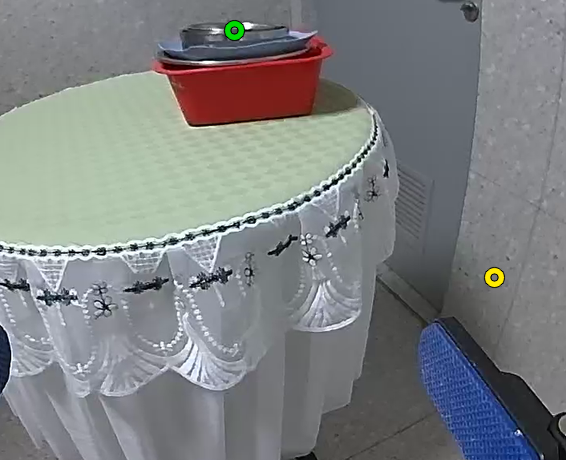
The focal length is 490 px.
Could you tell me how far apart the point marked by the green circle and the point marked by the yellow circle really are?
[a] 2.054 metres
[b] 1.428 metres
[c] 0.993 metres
c
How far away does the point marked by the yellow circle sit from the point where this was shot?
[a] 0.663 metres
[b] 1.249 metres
b
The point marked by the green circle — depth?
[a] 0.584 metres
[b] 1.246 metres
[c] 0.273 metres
a
